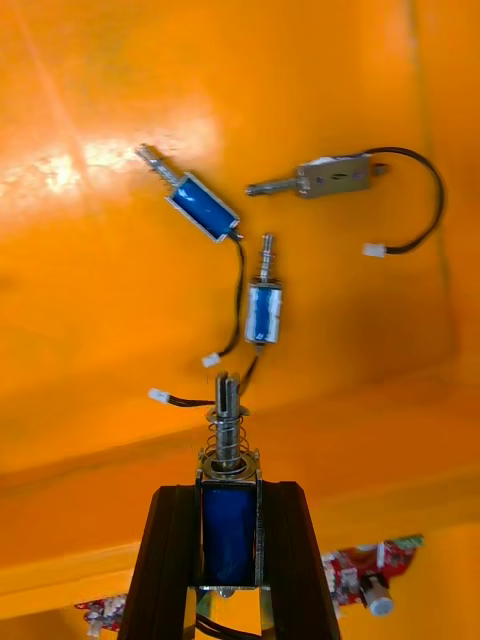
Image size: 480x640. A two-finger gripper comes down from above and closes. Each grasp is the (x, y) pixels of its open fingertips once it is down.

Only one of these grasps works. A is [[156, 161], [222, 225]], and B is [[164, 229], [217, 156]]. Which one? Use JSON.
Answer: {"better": "B", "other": "too_narrow"}

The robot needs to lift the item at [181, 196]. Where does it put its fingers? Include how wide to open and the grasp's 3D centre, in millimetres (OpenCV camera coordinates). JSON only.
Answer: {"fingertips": [[167, 228], [218, 162]], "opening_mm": 38, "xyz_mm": [-17, -52, 178]}

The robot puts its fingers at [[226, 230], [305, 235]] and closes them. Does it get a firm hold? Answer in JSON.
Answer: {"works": false, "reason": "blocked"}

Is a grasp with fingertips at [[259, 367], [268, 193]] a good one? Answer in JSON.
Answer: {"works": false, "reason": "blocked"}

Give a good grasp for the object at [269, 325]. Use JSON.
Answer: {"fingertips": [[224, 286], [300, 288]]}

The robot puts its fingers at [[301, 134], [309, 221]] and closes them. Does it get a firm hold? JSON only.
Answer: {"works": true}

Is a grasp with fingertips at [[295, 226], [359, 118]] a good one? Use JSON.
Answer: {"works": true}

